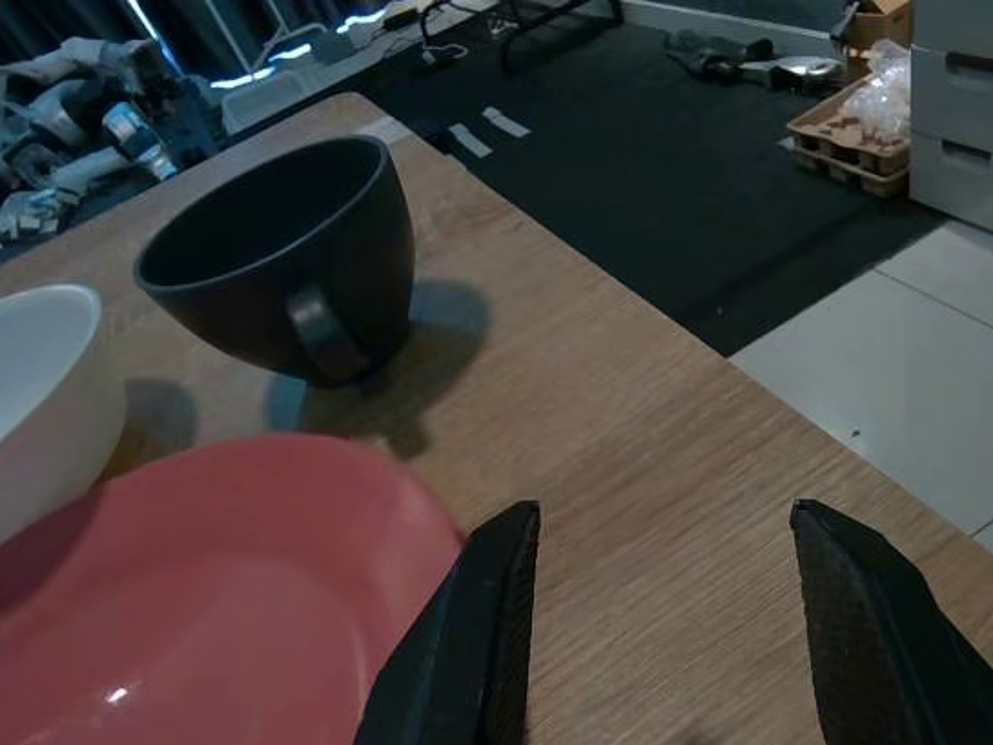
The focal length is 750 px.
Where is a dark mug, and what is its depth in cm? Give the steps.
Location: (285, 268)
Opposite edges: (192, 330), (409, 222)
Size in pixels = √((409 - 192)² + (330 - 222)²) = 242 px
True size ≈ 7.8 cm
Distance = focal length × true size / size in pixels = 750 × 7.8 / 242 = 24.2 cm
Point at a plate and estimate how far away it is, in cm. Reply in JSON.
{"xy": [204, 618], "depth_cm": 20.6}
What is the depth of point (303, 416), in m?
0.270
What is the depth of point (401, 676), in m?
0.072
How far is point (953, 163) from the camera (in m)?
1.259
